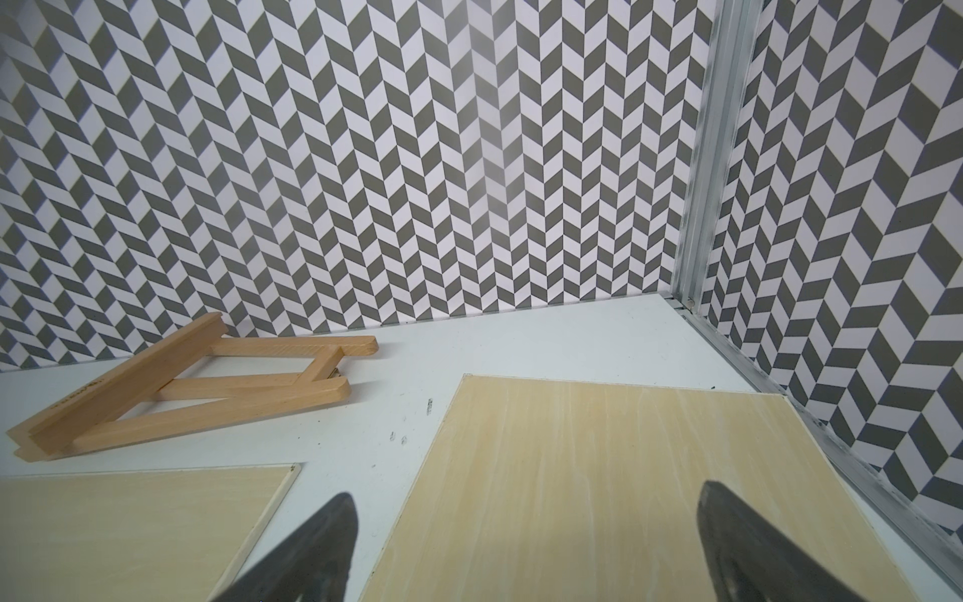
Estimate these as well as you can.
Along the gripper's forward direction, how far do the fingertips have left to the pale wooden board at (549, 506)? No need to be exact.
9 cm
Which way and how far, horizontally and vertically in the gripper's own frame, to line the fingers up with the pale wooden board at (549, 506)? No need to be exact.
right by 4 cm, down by 13 cm
